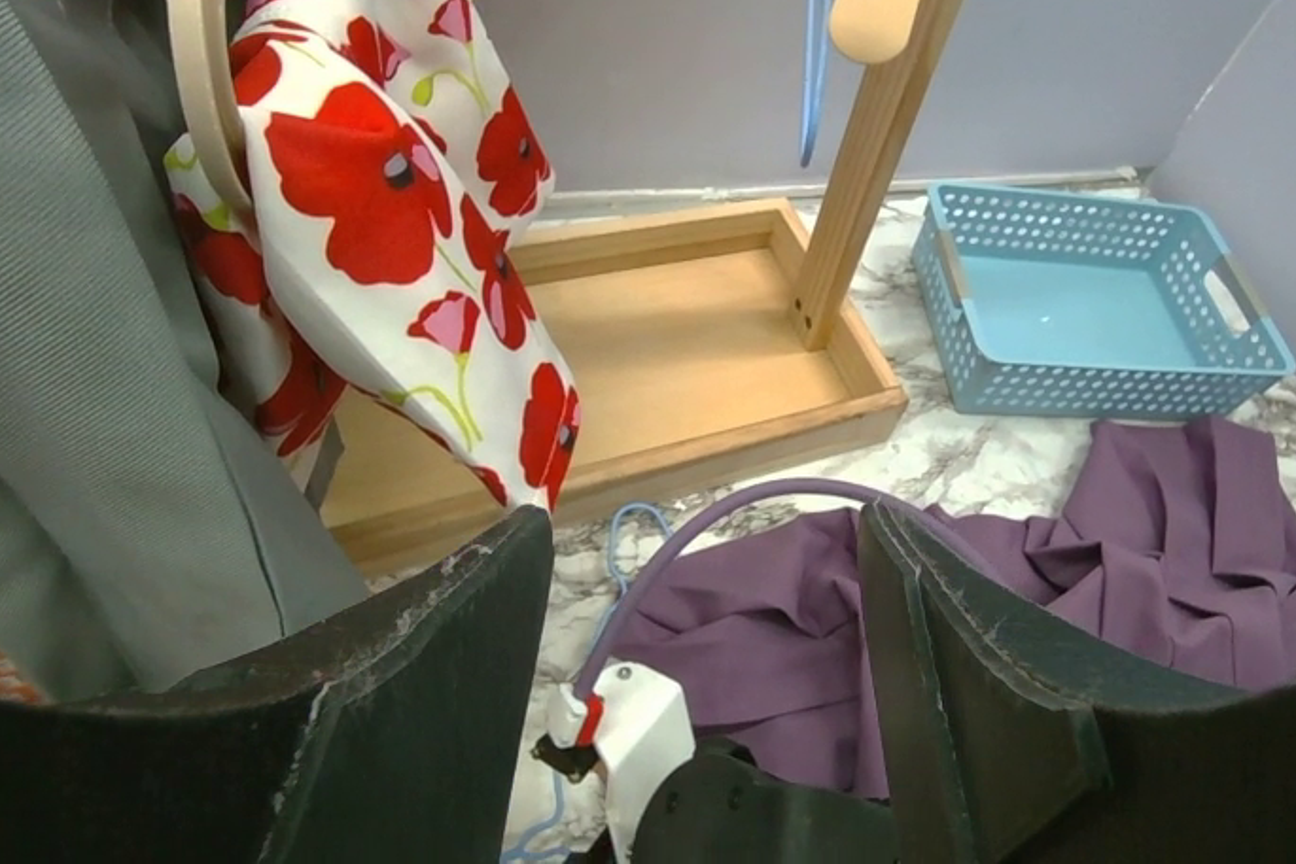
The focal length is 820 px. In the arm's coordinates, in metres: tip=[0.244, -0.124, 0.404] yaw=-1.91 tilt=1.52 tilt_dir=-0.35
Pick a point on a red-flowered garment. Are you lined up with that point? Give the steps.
Red-flowered garment: pixel (360, 288)
Going straight down, the gripper lands at: (623, 796)
Offset right in the picture ≈ -0.094 m
Offset up in the picture ≈ 0.092 m
Picture right, in the arm's axes = (cos(yaw), sin(yaw)) = (cos(-1.91), sin(-1.91)) = (-0.333, -0.943)
Picture up, in the arm's axes = (-sin(yaw), cos(yaw)) = (0.943, -0.333)
Move = offset right × picture right + offset up × picture up = -0.094 × (-0.333, -0.943) + 0.092 × (0.943, -0.333) = (0.118, 0.058) m
Target = tip + move = (0.244, -0.124) + (0.118, 0.058) = (0.362, -0.066) m
Length of the move = √(0.118² + 0.058²) = 0.131 m
Lined up (within 0.02 m)? 0.131 ≥ 0.02, so no
